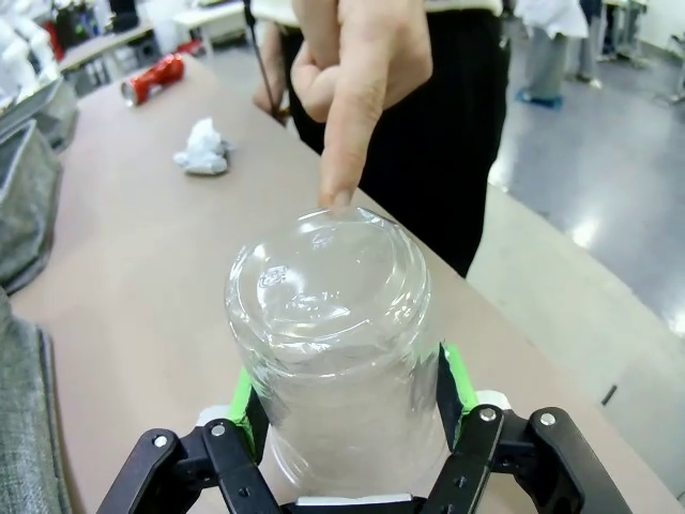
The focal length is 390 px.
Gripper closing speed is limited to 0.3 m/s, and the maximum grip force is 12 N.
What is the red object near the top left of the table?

It looks like a crushed red soda can.

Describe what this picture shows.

A gripper with black and green jaws holds a clear container over a beige table while a person touches the container with a finger, with other items and a workspace behind.

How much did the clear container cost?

I can't tell its price from the photo.

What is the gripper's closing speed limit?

The closing speed limit is 0.3 m/s.

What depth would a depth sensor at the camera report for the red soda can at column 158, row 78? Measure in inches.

About 23.3 inches.

